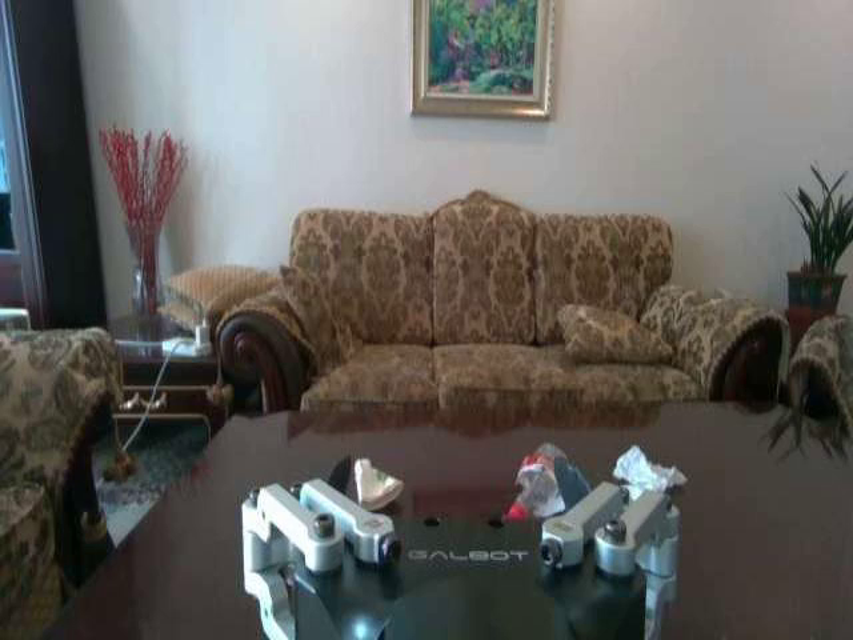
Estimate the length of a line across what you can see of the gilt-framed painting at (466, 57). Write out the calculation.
Real span ≈ 78.4 cm
Opposite edges: (414, 57), (553, 59)
Apparent span = √((553 − 414)² + (59 − 57)²) = 139 px
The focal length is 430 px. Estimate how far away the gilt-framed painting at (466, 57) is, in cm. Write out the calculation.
Depth = focal length × real span / apparent span = 430 × 78.4 / 139 = 242.5 cm
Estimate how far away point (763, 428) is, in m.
1.179
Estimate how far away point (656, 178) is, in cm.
256.9
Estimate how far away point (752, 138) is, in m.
2.566
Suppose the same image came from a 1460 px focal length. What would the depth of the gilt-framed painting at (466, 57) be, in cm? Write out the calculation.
Depth = focal length × real span / apparent span = 1460 × 78.4 / 139 = 823.5 cm
